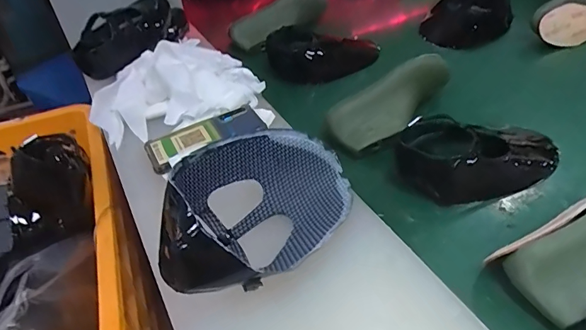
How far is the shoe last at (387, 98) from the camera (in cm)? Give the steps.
Endpoints: (333, 138), (449, 69)
Actual size ≈ 20.6 cm
Apparent size = √((449 - 333)² + (138 - 69)²) = 135 px
Focal length ≈ 430 px
Distance from the camera = focal length × actual size / apparent size = 430 × 20.6 / 135 = 65.6 cm
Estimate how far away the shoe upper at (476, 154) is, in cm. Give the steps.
Endpoints: (395, 146), (553, 173)
Actual size ≈ 21.1 cm
Apparent size = √((553 - 395)² + (173 - 146)²) = 160 px
Distance from the camera = focal length × actual size / apparent size = 430 × 21.1 / 160 = 56.7 cm
